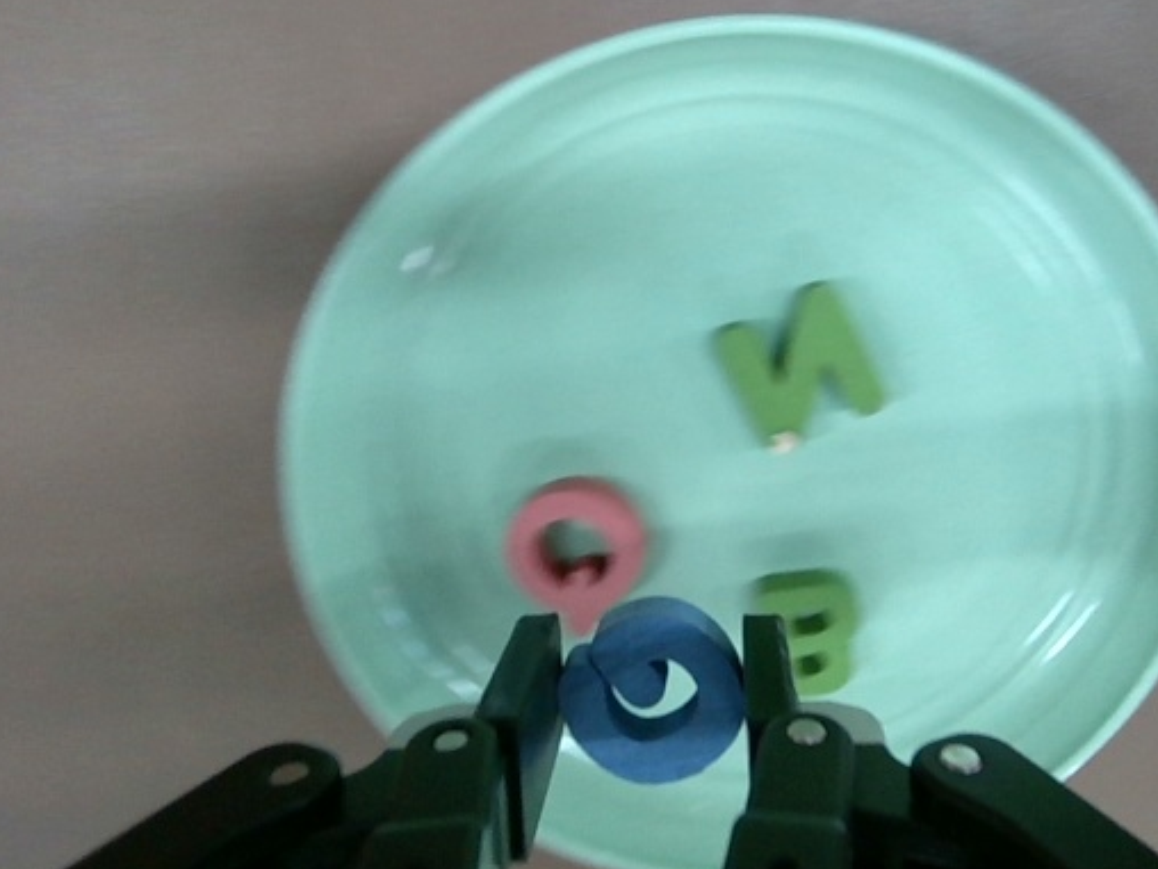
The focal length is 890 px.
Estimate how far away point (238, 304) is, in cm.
20.1
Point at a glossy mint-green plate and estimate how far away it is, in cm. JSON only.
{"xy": [1045, 224], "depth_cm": 18.6}
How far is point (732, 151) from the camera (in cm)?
18.7
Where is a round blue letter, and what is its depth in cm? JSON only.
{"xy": [648, 687], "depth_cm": 14.9}
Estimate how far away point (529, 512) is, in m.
0.202
